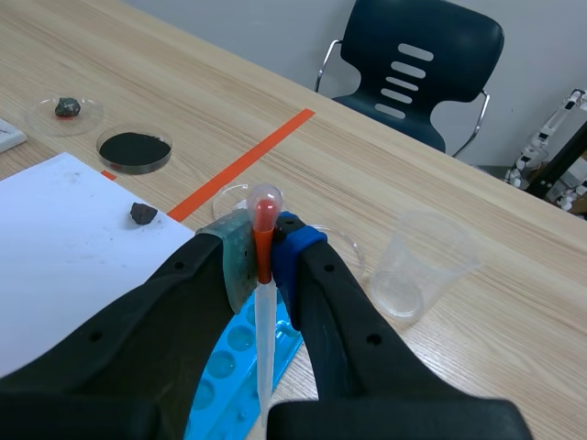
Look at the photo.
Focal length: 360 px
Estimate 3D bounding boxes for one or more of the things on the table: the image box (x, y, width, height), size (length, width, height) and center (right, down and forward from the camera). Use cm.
1. clear petri dish: [368, 270, 57, 53]; [5.8, 1.7, 5.8]; [9.9, 7.6, 35.2] cm
2. clear plastic cup: [369, 211, 112, 112]; [7.6, 7.2, 9.3]; [12.2, 5.0, 35.8] cm

